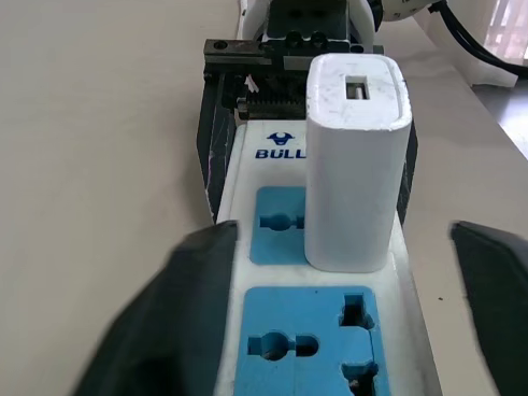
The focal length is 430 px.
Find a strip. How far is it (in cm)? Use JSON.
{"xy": [319, 373], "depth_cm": 10.0}
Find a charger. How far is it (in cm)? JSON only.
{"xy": [354, 165], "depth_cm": 10.0}
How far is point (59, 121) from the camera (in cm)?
24.6
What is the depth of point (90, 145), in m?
0.229
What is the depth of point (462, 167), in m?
0.228
